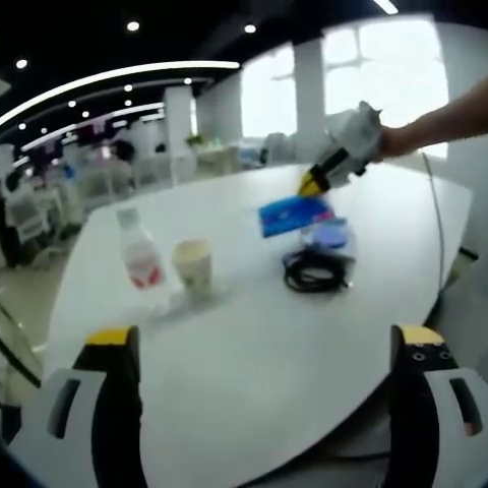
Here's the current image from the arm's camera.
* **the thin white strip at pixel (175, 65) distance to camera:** 289.8 centimetres
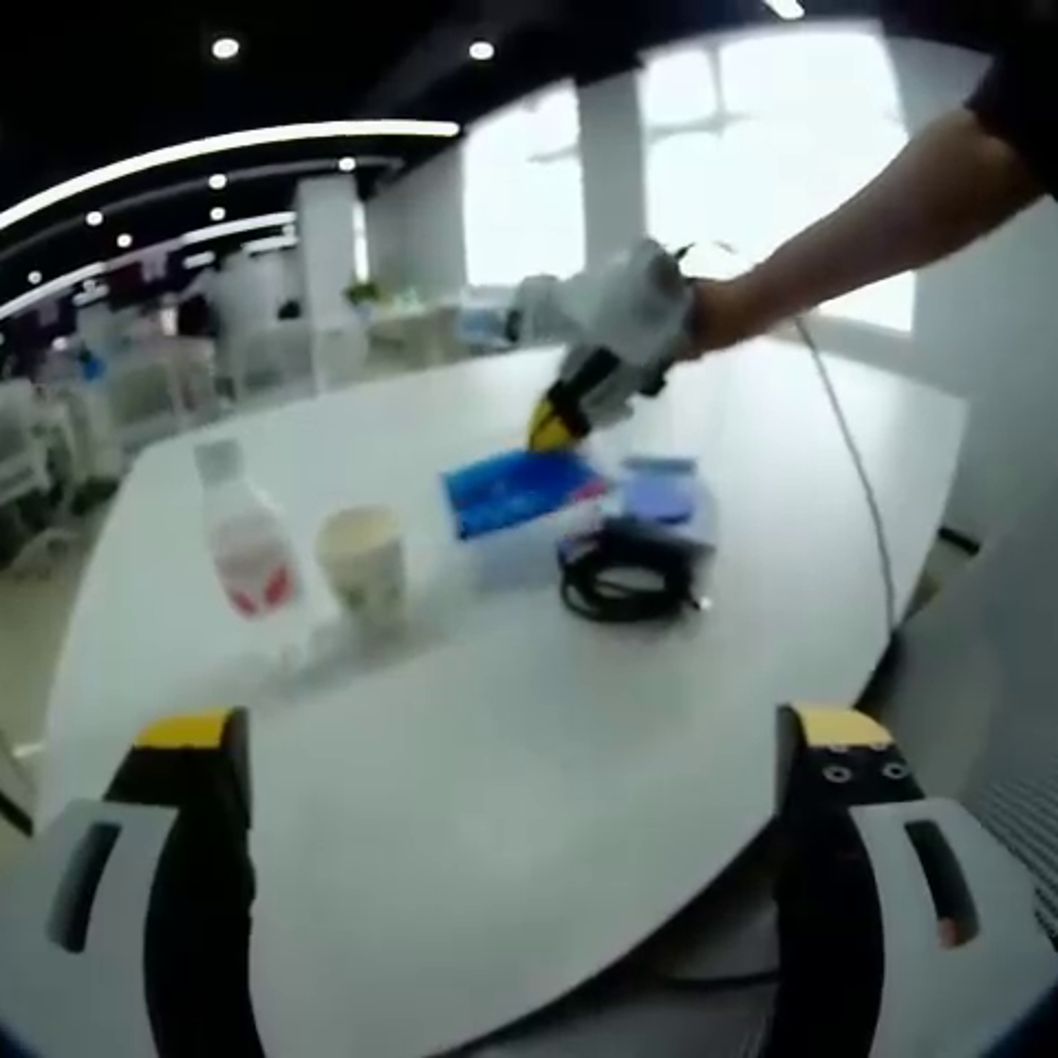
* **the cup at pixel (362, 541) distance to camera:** 32.8 centimetres
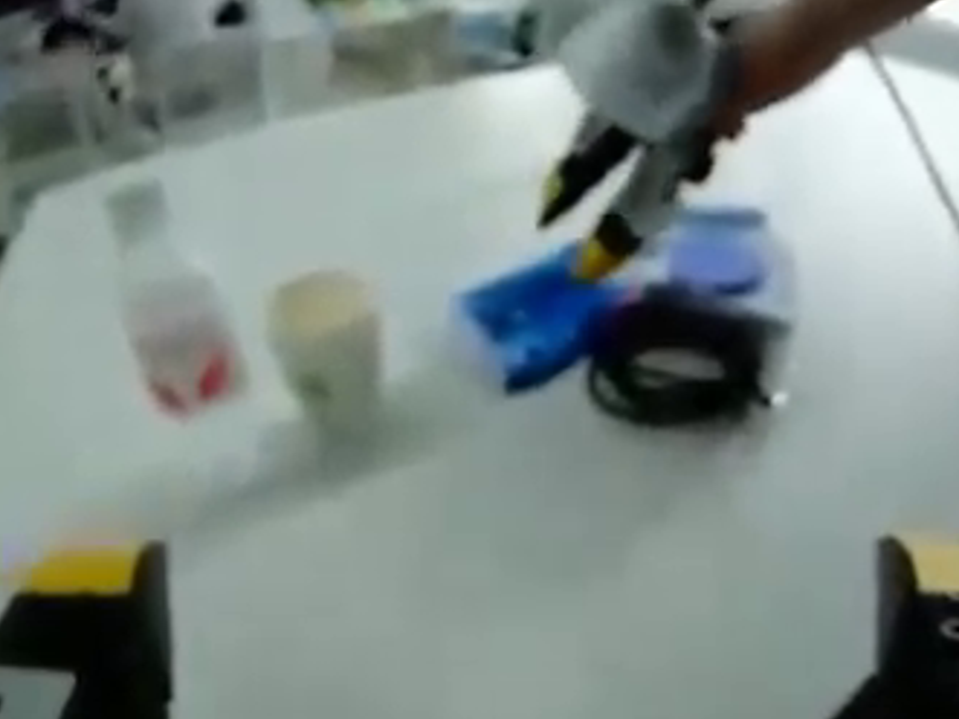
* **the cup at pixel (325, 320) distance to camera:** 32.3 centimetres
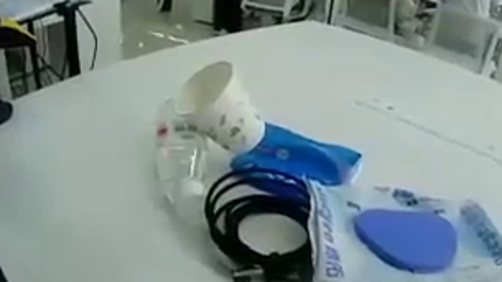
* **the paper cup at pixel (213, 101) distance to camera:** 31.3 centimetres
